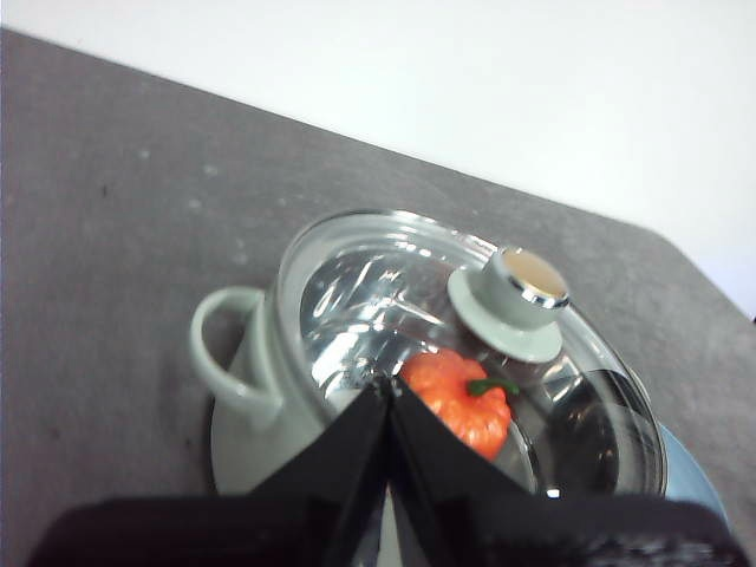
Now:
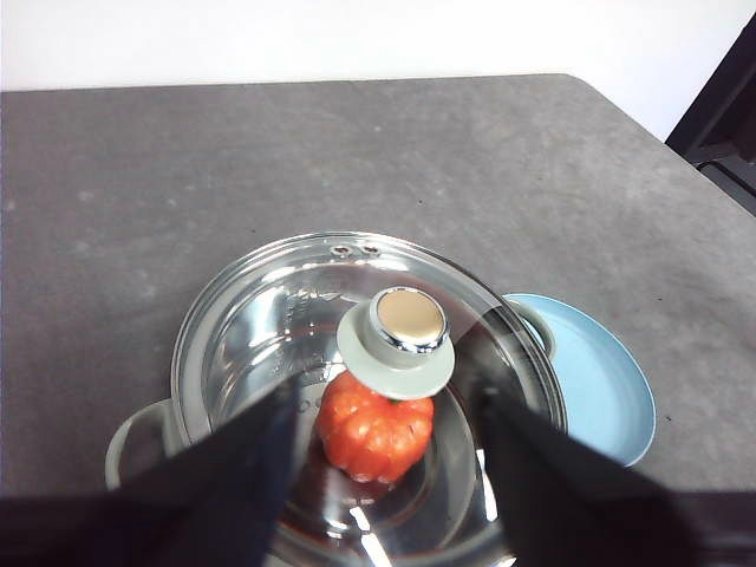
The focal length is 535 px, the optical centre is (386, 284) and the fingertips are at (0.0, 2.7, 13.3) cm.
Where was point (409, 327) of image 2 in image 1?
[531, 279]
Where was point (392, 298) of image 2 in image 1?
[518, 257]
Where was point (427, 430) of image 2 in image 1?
[501, 434]
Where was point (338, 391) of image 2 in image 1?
[417, 364]
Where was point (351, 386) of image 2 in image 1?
[432, 362]
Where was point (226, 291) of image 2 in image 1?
[339, 235]
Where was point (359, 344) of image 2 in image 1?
[471, 297]
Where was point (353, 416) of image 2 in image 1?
[429, 389]
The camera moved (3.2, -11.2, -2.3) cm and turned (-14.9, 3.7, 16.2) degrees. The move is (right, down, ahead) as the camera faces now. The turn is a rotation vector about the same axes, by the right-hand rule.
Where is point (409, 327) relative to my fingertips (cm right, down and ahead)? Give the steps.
Match in image 1: (531, 279)
Lens distortion: small
Without the rotation = (531, 279) rotated by (14.9, -3.7, -16.2) degrees = (473, 102)
Shift in y = 102 − 327 = -225 px
Pixels from centre = 102 − 284 = -182 px
Depth = (focal length × move down − pixels from centre × move ahead) / shift = (535 × (-11.2) − (-182) × (-2.3)) / (-225) = (-5992 − 418.6) / (-225) = -6410.6 / (-225) = 28.5 cm
Right of the camera = (x − centre x) × depth / focal length = (409 − 386) × 28.5 / 535 = 1.2 cm
Down from the camera = (y − centre y) × depth / focal length = (327 − 284) × 28.5 / 535 = 2.3 cm
Offset = (right, down, depth) − fingertips = (1.2, 2.3, 28.5) − (0.0, 2.7, 13.3) = (1.2, -0.4, 15.2) cm
Between the fingers? no
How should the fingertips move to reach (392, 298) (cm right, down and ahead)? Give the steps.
Match in image 1: (518, 257)
Lens distortion: small
Without the rotation = (518, 257) rotated by (14.9, -3.7, -16.2) degrees = (455, 82)
Shift in y = 82 − 298 = -216 px
Pixels from centre = 82 − 284 = -202 px
Depth = (focal length × move down − pixels from centre × move ahead) / shift = (535 × (-11.2) − (-202) × (-2.3)) / (-216) = (-5992 − 464.6) / (-216) = -6456.6 / (-216) = 29.9 cm
Right of the camera = (x − centre x) × depth / focal length = (392 − 386) × 29.9 / 535 = 0.3 cm
Down from the camera = (y − centre y) × depth / focal length = (298 − 284) × 29.9 / 535 = 0.8 cm
Offset = (right, down, depth) − fingertips = (0.3, 0.8, 29.9) − (0.0, 2.7, 13.3) = (0.3, -1.9, 16.6) cm
Between the fingers? no
